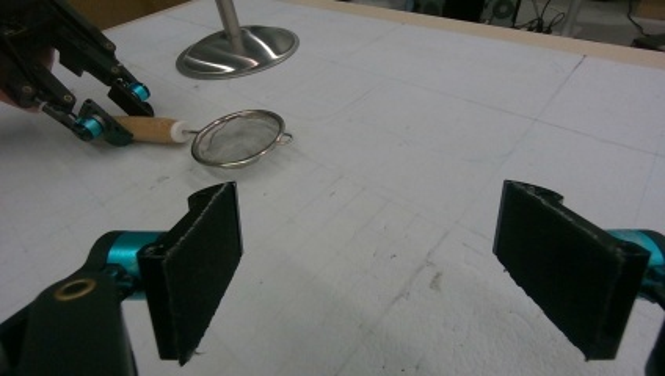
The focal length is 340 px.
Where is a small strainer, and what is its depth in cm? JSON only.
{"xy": [243, 135], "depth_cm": 27.5}
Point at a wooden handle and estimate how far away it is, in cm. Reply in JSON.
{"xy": [152, 129], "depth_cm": 27.2}
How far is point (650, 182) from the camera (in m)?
0.193
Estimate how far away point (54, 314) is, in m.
0.052
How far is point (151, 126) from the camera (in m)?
0.273
